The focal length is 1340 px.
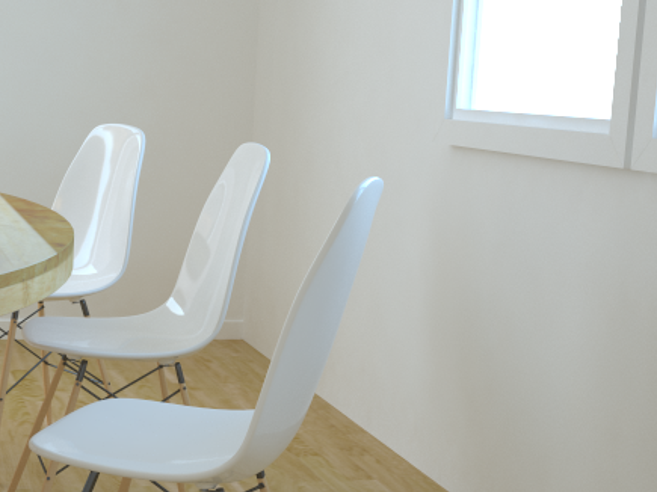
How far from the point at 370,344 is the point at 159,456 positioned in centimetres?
205

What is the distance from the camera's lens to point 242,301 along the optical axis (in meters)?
5.41

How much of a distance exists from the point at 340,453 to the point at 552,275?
1047 millimetres

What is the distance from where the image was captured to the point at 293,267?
15.7ft

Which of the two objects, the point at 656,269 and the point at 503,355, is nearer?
the point at 656,269

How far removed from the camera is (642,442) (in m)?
2.68

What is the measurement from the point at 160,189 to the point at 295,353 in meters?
3.43

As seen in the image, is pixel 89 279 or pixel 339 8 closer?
pixel 89 279

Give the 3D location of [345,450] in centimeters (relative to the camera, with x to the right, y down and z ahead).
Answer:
(5, 59, 385)

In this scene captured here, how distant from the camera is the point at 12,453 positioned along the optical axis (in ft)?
11.7

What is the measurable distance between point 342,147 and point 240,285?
4.01ft

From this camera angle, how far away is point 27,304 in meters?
2.09

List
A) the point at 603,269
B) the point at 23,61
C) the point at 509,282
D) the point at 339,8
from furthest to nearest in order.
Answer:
the point at 23,61, the point at 339,8, the point at 509,282, the point at 603,269

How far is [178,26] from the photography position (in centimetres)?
518

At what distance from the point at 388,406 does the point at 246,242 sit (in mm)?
1619

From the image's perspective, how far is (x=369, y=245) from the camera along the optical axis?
410 cm

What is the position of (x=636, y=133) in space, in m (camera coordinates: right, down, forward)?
(0.59, -0.22, 2.64)

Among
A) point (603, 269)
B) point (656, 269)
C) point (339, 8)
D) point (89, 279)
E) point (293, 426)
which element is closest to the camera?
point (293, 426)

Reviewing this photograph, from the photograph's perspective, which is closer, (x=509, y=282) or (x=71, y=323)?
(x=71, y=323)

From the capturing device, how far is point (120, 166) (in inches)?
144

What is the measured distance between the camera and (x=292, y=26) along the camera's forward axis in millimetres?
4868

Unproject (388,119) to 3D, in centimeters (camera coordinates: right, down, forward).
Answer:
(17, -37, 396)

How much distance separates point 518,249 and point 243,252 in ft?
7.67
